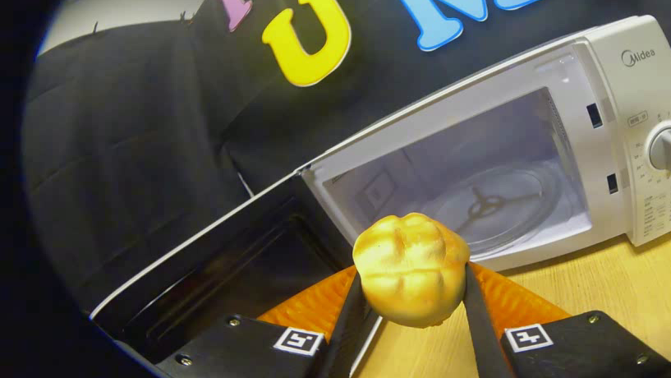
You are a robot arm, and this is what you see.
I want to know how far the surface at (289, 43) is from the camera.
64 centimeters.
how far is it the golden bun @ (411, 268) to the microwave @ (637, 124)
20 centimeters.
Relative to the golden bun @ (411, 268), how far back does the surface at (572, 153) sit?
4 centimeters.
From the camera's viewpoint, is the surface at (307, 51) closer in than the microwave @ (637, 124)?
No.
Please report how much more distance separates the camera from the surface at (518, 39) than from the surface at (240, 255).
12 centimeters.
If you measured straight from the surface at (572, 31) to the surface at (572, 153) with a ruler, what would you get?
36 centimeters.
